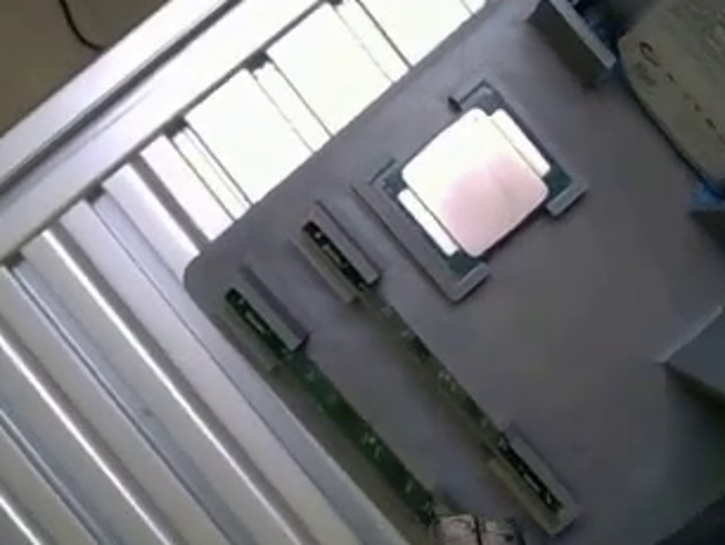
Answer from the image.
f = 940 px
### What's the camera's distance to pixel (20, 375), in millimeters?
About 364 mm.

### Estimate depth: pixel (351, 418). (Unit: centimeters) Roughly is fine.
About 34 cm from the camera.

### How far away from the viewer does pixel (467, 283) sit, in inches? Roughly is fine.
I'd say 13 in.

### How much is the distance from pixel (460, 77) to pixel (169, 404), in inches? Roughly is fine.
Around 7 in, point to point.

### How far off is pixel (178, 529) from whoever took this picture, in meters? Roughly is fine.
Maybe 0.36 m.

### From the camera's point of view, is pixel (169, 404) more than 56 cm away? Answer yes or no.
no

